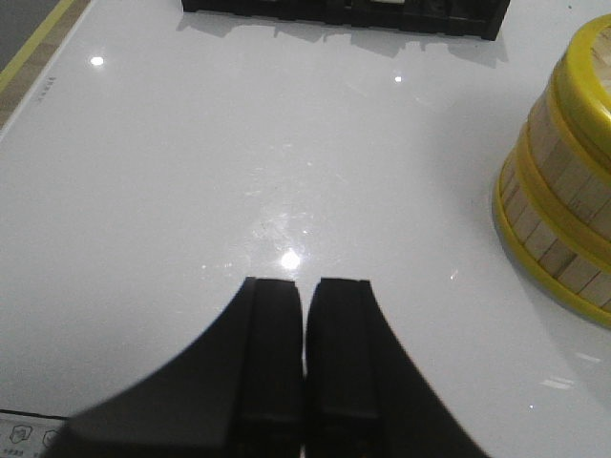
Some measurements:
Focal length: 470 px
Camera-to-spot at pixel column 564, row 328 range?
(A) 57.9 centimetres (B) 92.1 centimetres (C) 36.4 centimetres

C

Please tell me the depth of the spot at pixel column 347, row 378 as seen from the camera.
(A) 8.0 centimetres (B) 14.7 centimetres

A

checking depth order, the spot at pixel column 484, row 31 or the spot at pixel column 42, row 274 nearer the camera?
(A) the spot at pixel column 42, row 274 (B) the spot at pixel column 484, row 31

A

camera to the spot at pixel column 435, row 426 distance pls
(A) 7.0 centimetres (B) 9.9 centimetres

A

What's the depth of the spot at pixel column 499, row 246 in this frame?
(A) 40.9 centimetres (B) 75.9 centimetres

A

